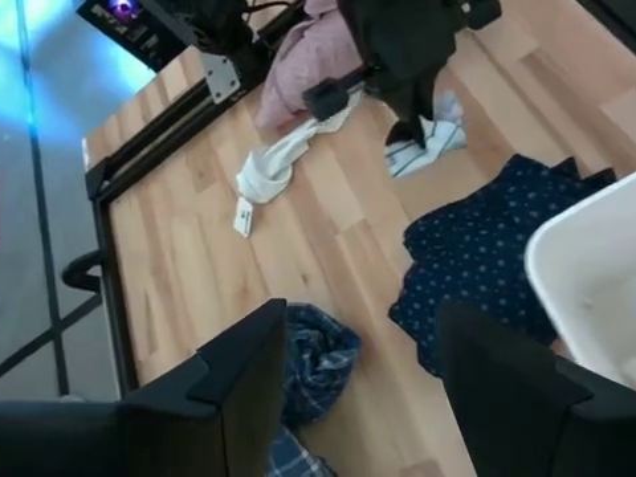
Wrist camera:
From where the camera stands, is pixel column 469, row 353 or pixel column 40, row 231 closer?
pixel column 469, row 353
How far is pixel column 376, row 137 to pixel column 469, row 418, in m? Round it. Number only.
0.48
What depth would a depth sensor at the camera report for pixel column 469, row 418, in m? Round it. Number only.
0.08
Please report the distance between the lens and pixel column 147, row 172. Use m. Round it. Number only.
0.73
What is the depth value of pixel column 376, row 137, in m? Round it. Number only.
0.54
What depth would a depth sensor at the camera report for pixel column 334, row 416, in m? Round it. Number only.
0.46
